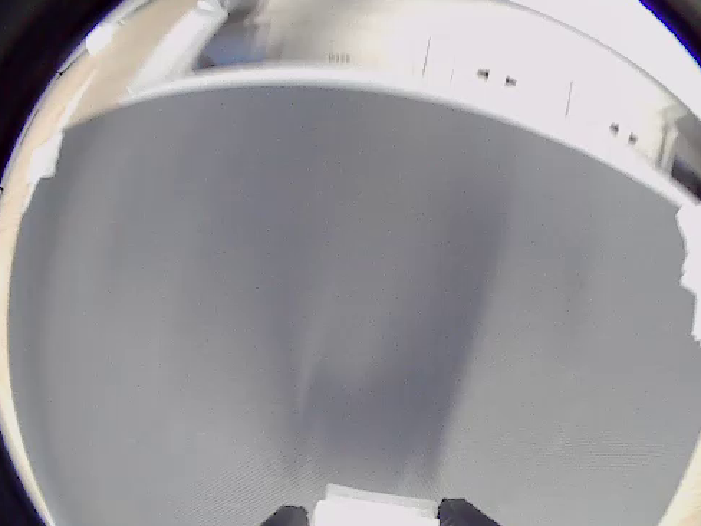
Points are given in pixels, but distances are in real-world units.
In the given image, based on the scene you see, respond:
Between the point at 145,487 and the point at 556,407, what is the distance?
136mm

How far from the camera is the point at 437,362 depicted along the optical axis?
9.4cm

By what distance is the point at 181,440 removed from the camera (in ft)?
0.326

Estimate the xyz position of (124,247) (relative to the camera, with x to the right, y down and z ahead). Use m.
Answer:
(-0.077, -0.008, 0.111)

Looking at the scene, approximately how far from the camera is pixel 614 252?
9.1 centimetres

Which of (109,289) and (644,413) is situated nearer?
(644,413)

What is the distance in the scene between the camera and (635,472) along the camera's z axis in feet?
0.259

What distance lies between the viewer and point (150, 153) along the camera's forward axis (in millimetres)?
115

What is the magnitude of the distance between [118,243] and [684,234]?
19.3cm

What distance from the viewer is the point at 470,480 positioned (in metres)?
0.088

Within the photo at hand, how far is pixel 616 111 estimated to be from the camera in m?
0.178

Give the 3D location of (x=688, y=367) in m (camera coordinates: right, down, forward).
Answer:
(0.112, 0.030, 0.081)

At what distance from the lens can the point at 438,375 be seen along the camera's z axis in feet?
0.307

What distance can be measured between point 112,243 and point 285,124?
0.072 m

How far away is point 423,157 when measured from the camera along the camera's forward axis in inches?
3.96

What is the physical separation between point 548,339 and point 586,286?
0.018 metres

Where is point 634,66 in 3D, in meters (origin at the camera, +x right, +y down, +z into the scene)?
(0.147, -0.119, 0.121)

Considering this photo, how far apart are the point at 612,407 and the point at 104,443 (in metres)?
0.174

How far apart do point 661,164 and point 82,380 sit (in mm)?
348

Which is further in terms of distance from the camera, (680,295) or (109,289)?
(109,289)
